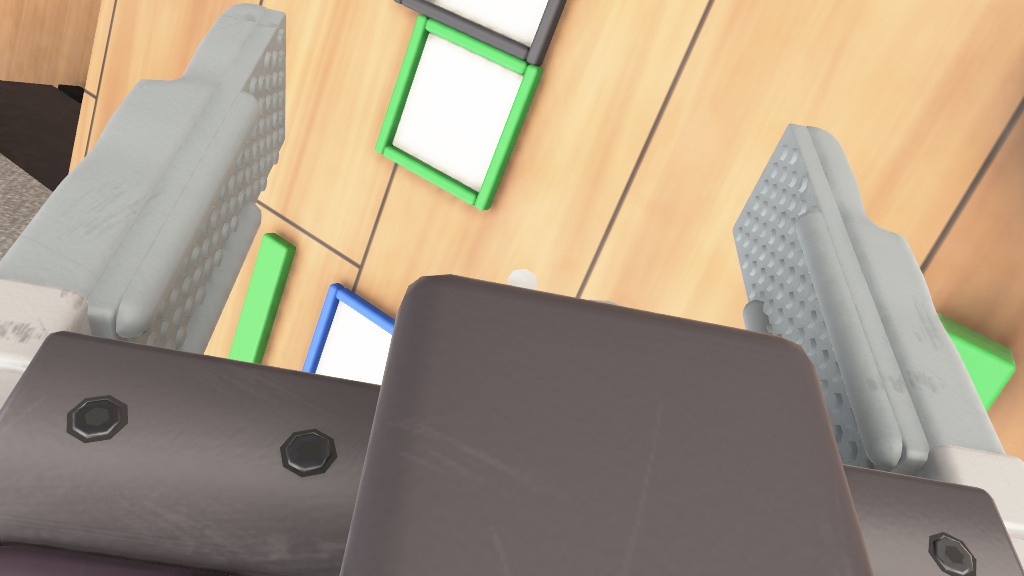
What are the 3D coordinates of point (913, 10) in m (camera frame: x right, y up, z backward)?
(0.147, 0.101, -0.288)

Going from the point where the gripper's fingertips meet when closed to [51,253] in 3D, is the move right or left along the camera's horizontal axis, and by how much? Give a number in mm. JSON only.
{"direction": "left", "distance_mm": 56}

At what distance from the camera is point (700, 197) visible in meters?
0.34

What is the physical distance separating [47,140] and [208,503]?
1.66 metres

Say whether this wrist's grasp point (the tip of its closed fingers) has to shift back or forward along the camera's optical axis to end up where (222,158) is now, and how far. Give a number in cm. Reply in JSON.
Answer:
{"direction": "back", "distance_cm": 4.5}

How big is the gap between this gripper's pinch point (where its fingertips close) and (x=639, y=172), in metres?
0.20

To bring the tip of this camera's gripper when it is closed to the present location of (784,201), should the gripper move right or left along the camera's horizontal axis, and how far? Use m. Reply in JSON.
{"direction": "right", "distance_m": 0.047}

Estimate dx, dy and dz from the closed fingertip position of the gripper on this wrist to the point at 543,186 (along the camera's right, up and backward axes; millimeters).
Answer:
(11, 17, -215)

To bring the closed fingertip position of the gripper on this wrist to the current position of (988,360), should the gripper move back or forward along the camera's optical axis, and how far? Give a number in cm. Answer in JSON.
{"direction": "forward", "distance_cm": 11.0}

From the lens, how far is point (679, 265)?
34.4cm

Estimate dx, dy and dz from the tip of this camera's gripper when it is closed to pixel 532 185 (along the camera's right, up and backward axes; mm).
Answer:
(6, 17, -218)

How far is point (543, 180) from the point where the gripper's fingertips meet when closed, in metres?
0.22

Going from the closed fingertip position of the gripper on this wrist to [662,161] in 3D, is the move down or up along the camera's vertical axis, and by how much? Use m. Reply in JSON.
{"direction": "up", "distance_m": 0.024}

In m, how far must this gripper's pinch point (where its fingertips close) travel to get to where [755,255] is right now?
0.05

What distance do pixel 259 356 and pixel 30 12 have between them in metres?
1.81

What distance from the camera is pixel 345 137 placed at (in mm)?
424

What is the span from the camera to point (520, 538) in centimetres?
4.3

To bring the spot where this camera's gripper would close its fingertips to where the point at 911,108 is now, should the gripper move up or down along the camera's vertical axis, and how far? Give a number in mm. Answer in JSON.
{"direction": "up", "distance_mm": 36}

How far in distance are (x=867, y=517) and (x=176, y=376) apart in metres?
0.07

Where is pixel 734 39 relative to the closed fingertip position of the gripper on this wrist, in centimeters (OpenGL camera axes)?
(8.7, 7.0, -16.5)
